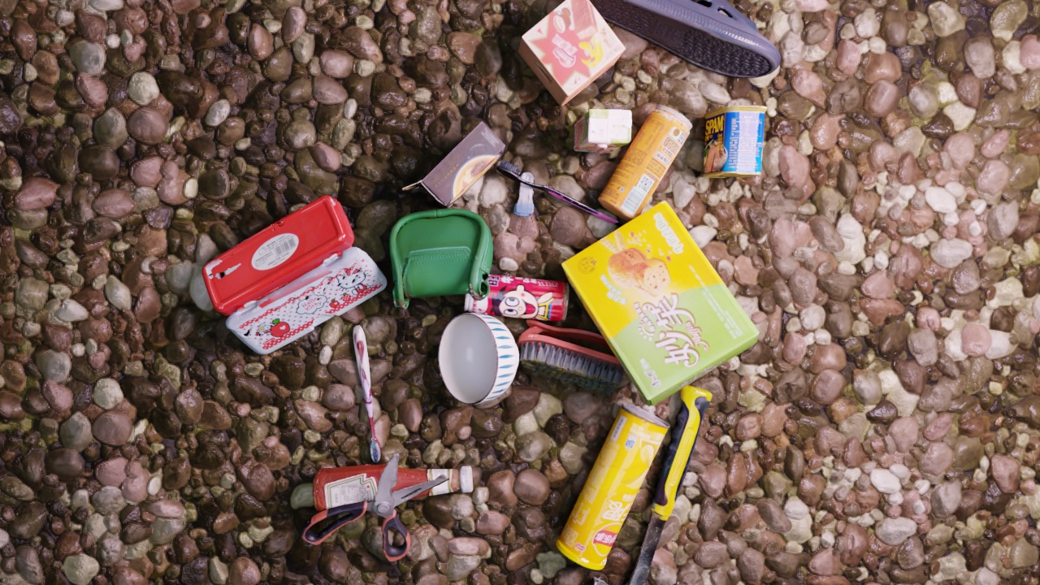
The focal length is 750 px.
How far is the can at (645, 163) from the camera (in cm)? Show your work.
Edge pixels: (676, 110), (616, 214)
Physical size parallel to the image plane ~ 15.6 cm
Apparent size = sqrt((676 - 616)**2 + (214 - 110)**2) = 120 px
Distance from the camera = focal length * physical size / apparent size = 750 * 15.6 / 120 = 97.5 cm
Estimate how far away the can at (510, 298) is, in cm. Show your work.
Edge pixels: (464, 296), (567, 307)
Physical size parallel to the image plane ~ 13.5 cm
Apparent size = sqrt((567 - 464)**2 + (307 - 296)**2) = 104 px
Distance from the camera = focal length * physical size / apparent size = 750 * 13.5 / 104 = 97.4 cm
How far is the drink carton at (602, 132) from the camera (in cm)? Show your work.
Edge pixels: (574, 130), (631, 130)
Physical size parallel to the image plane ~ 7.2 cm
Apparent size = 631 - 574 = 57 px
Distance from the camera = focal length * physical size / apparent size = 750 * 7.2 / 57 = 94.7 cm
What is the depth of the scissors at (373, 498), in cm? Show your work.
Edge pixels: (302, 539), (460, 476)
Physical size parallel to the image plane ~ 21.8 cm
Apparent size = sqrt((460 - 302)**2 + (539 - 476)**2) = 170 px
Distance from the camera = focal length * physical size / apparent size = 750 * 21.8 / 170 = 96.2 cm
